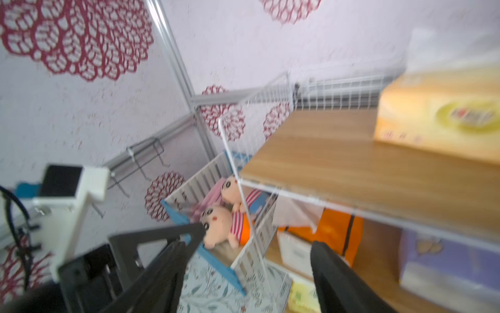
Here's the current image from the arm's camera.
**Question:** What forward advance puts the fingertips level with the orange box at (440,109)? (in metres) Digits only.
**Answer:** 0.091

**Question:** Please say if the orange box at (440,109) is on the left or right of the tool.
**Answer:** right

